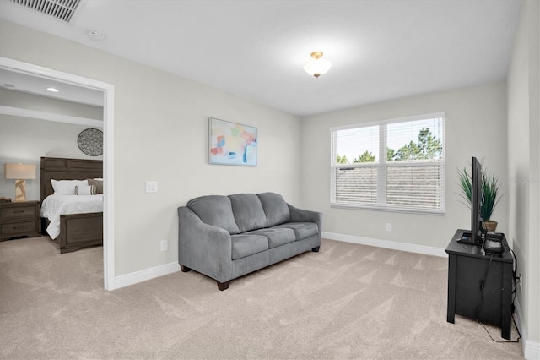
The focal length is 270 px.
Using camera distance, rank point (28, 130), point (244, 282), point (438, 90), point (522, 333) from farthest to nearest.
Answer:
point (28, 130) → point (438, 90) → point (244, 282) → point (522, 333)

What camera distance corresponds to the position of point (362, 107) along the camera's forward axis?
187 inches

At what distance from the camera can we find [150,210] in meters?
3.13

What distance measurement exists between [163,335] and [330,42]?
2.84 meters

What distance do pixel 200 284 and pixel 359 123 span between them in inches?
143

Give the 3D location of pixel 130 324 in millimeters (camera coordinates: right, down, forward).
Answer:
(-1086, 1125, 2121)

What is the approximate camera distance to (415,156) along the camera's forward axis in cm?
423

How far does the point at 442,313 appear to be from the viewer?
7.52 feet

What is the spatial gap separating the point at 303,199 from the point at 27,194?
5758mm

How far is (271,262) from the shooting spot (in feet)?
10.9

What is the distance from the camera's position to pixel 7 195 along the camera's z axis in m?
5.48

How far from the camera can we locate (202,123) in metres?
3.71

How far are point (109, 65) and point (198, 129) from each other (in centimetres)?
121

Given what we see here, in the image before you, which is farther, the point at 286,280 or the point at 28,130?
the point at 28,130

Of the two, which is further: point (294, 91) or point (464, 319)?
point (294, 91)

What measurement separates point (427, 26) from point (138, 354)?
10.8 feet

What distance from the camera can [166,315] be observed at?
2264 mm

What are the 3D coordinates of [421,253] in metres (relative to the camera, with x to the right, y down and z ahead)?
(2.30, 1.11, 4.14)

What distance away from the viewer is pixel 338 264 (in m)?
3.63

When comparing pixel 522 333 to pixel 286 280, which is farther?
pixel 286 280

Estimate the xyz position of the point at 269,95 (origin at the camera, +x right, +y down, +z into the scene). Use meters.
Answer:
(-0.01, -1.31, 4.27)

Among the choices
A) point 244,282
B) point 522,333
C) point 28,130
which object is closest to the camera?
point 522,333

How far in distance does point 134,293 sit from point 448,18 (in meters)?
3.71
